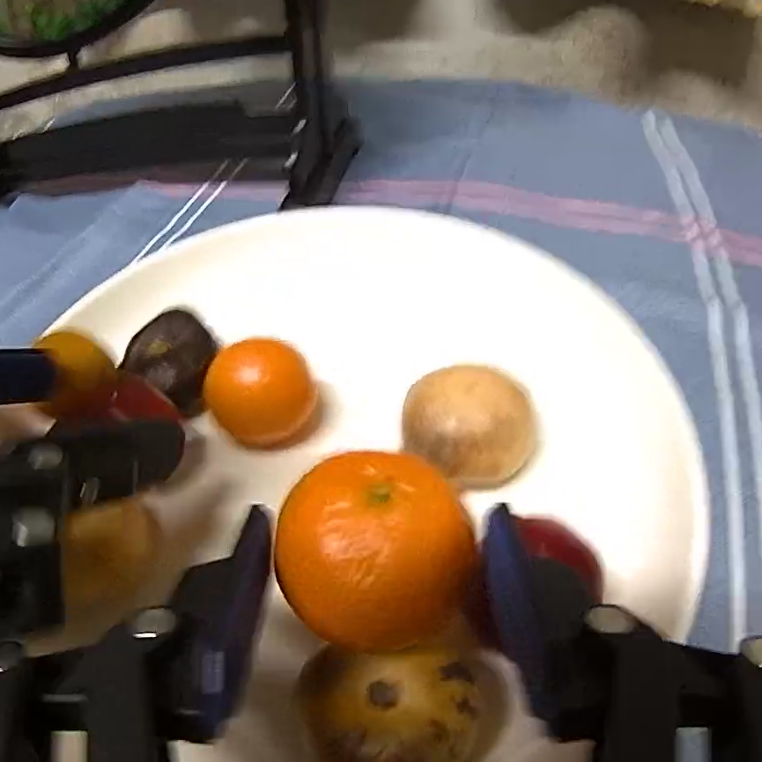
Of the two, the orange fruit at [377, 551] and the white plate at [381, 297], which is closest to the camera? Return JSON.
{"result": "orange fruit"}
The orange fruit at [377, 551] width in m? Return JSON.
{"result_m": 0.039}
